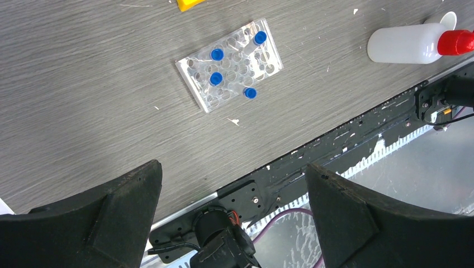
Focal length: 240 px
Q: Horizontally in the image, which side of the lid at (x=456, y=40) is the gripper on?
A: Left
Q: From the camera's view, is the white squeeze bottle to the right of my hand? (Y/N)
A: Y
